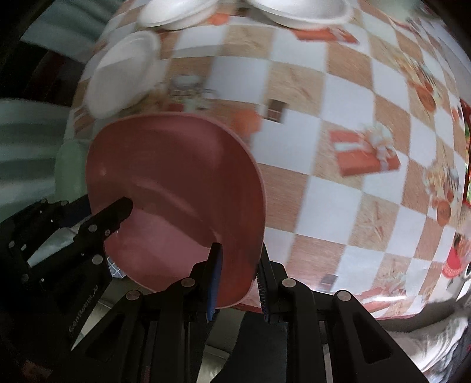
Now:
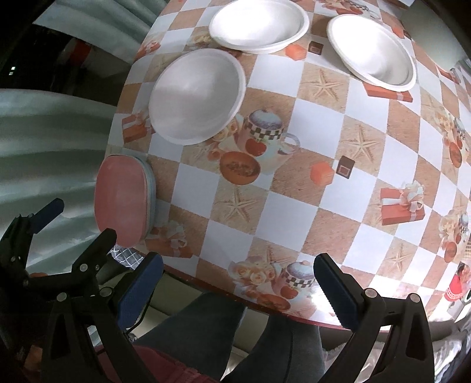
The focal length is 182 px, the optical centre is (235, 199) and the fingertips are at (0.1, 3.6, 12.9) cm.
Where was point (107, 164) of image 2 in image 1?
[60, 154]
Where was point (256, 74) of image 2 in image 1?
[180, 46]
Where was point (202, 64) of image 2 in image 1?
[130, 48]
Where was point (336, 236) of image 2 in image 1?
[278, 194]
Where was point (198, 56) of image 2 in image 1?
[126, 42]
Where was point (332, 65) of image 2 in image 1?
[257, 22]
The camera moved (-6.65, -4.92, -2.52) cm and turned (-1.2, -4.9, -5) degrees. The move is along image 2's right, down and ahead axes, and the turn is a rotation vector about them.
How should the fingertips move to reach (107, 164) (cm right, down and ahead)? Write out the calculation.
In image 1: (60, 154)
Lens distortion: too large to triangulate
Estimated depth ≈ 23.7 cm
Right of the camera ≈ -20.7 cm
Down from the camera ≈ -5.7 cm
Offset = (right, down, depth) − fingertips = (-20.7, -5.7, 23.7) − (0.1, 3.6, 12.9) = (-20.8, -9.3, 10.8) cm
Between the fingers? no
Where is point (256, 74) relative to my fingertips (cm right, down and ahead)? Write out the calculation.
In image 1: (180, 46)
Lens distortion: too large to triangulate
Estimated depth ≈ 19.1 cm
Right of the camera ≈ 2.6 cm
Down from the camera ≈ -16.0 cm
Offset = (right, down, depth) − fingertips = (2.6, -16.0, 19.1) − (0.1, 3.6, 12.9) = (2.5, -19.6, 6.2) cm
Between the fingers? no
